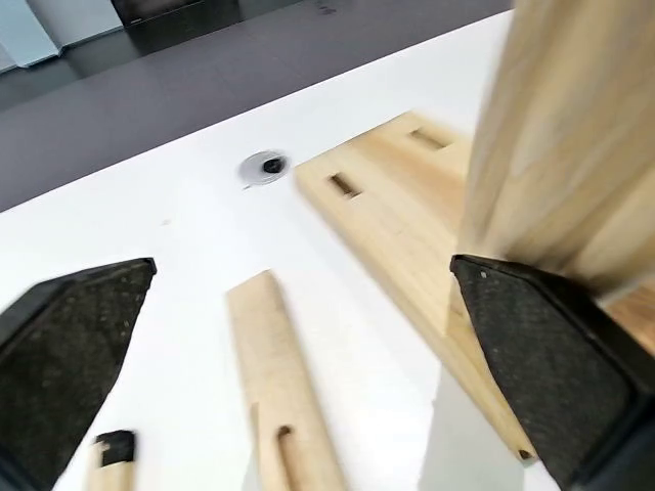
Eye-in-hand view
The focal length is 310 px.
Operator: How far off is the loose slotted leg at (280,399) from whoever took this picture? (Unit: inches) Round it.
Robot: 7
Operator: Please report the distance between the lens and the spot at (145,291). (Unit: inches) Round it.
Robot: 4
Operator: Camera distance of the spot at (403,427)? (Unit: inches) Round it.
Robot: 6
Operator: the depth at the spot at (573,165)? (Unit: inches) Round it.
Robot: 3
Operator: From the camera's point of view, is the spot at (367,474) more than 10 inches away?
Robot: no
Operator: Which one's nearer, the spot at (600,426) or the spot at (295,396)?
Robot: spot at (600,426)
